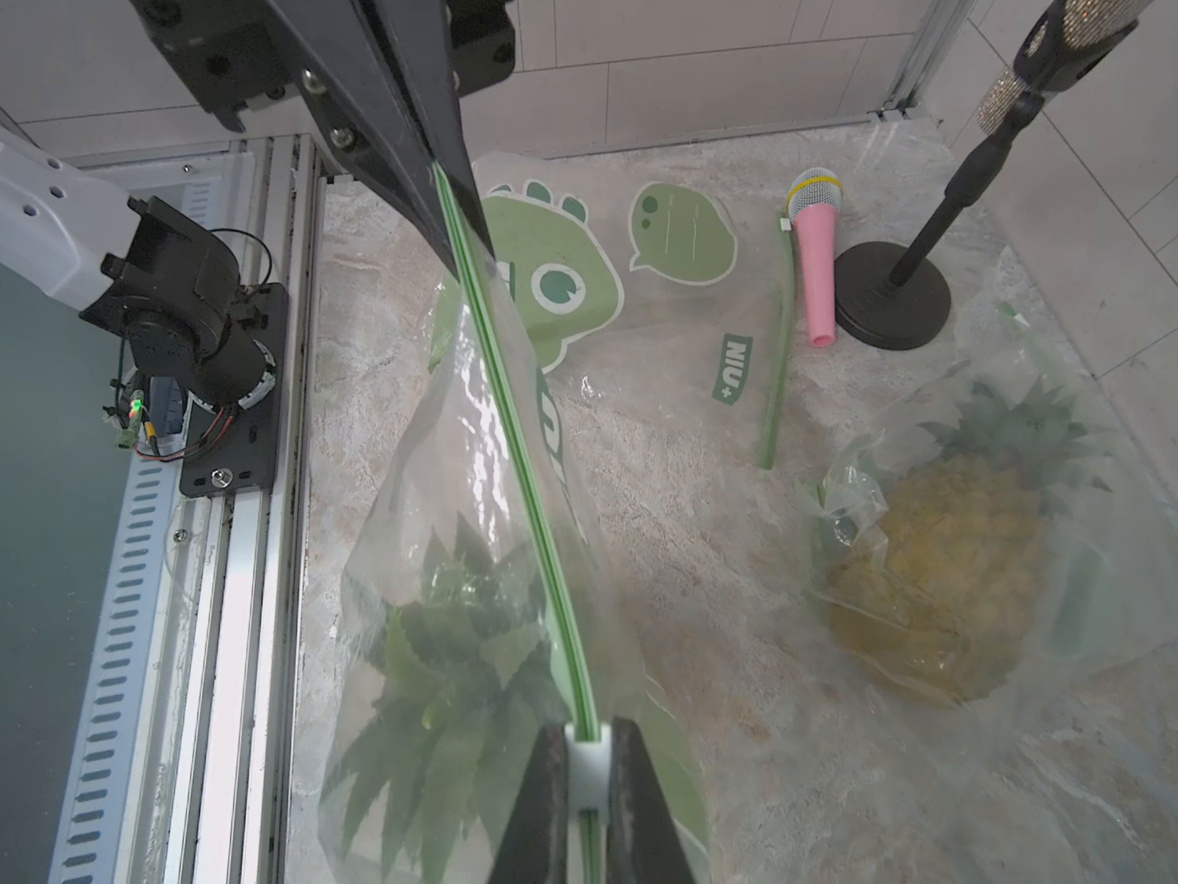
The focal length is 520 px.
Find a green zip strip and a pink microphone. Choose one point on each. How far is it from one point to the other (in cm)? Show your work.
Green zip strip: pixel (788, 302), depth ≈ 50.0 cm
Pink microphone: pixel (814, 203), depth ≈ 51.6 cm
Offset in the image plane ≈ 10.2 cm
Depth offset = 51.6 − 50.0 = 1.6 cm
Total distance = √(offset in the image plane² + depth offset²) = √(10.2² + 1.6²) = 10.3 cm
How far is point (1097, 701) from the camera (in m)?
0.372
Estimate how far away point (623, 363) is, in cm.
47.7
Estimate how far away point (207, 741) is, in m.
0.359
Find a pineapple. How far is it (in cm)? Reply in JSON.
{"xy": [937, 597], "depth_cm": 29.1}
